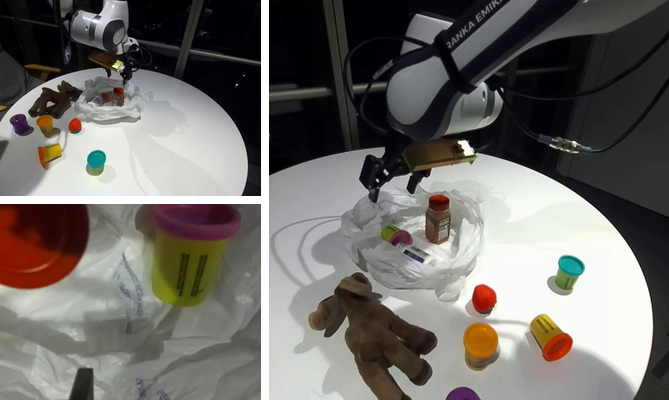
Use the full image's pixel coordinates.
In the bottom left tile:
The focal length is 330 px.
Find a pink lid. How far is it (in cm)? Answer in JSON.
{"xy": [198, 229], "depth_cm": 17.3}
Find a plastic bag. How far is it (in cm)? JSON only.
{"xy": [236, 364], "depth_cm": 24.6}
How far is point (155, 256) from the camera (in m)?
0.203
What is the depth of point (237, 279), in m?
0.218
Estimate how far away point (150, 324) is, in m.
0.247
